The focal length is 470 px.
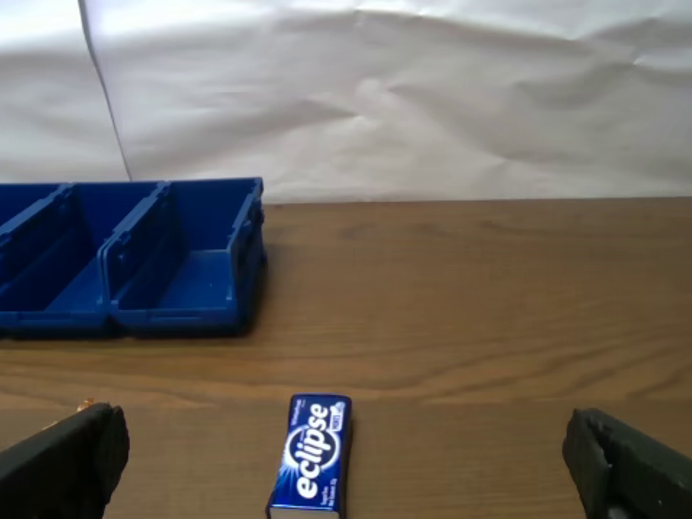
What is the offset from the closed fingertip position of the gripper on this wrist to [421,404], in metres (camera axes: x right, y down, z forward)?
(0.051, 0.068, 0.222)

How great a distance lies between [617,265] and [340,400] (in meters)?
0.33

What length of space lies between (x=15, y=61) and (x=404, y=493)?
23.52 inches

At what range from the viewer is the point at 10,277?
0.39 m

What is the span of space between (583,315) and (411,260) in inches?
6.60

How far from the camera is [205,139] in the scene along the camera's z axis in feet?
1.87

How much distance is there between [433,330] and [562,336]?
0.342 feet

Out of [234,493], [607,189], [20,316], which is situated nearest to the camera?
[234,493]

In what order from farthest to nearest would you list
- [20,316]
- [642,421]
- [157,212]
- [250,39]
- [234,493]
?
[250,39] > [157,212] > [20,316] > [642,421] > [234,493]

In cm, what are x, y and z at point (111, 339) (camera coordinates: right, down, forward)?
(-19.3, 6.6, 38.9)

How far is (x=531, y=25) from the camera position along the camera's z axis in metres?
0.50

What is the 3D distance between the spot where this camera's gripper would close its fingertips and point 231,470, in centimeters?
21.6

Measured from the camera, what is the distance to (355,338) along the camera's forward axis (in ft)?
1.26

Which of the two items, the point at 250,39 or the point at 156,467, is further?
the point at 250,39

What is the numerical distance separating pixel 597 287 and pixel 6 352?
513mm

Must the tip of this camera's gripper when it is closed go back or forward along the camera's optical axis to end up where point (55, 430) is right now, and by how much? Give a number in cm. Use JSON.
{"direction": "back", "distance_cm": 2.1}

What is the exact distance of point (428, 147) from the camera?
57.3cm

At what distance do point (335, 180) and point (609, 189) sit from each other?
1.149ft

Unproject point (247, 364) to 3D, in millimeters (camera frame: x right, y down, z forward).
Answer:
(-75, 80, 359)

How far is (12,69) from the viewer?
1.755 ft

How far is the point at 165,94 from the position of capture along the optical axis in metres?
0.54

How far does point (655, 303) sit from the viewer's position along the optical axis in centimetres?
41.4

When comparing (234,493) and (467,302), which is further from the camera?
(467,302)

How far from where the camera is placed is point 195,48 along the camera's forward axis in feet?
1.70

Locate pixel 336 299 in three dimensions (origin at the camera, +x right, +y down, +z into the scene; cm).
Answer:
(-0.8, 3.6, 43.2)

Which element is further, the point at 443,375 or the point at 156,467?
the point at 443,375

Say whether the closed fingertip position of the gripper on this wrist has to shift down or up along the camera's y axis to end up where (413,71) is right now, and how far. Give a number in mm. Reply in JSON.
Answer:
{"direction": "up", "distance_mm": 241}
